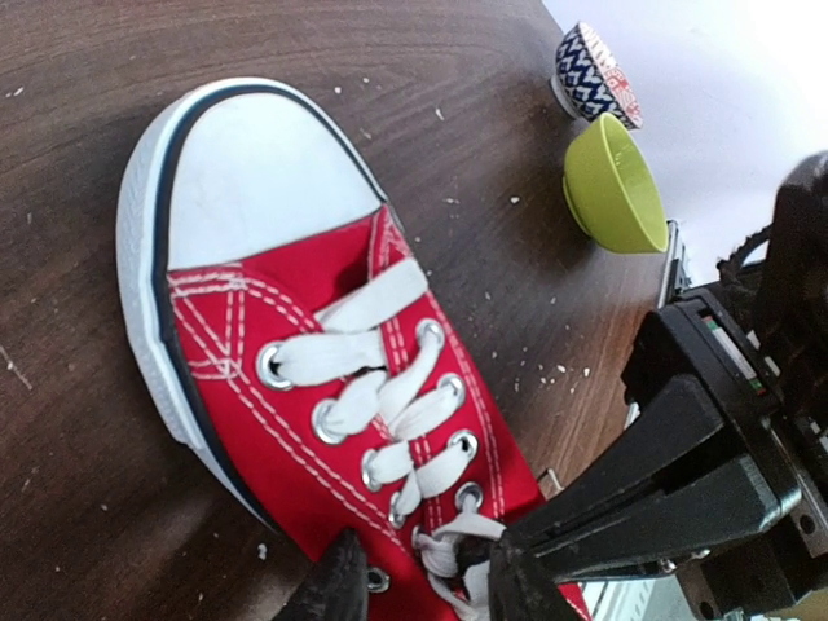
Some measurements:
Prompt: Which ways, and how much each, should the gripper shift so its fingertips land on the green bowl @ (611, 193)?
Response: Right by 11.8 cm, then up by 5.8 cm, then forward by 20.8 cm

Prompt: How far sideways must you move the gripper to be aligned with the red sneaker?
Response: Left by 2.7 cm

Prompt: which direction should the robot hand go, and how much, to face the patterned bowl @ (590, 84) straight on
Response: Right by 13.3 cm, then up by 14.1 cm

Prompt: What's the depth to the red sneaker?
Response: Approx. 8.8 cm

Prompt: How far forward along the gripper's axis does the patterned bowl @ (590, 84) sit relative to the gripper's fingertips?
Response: Approx. 30.1 cm

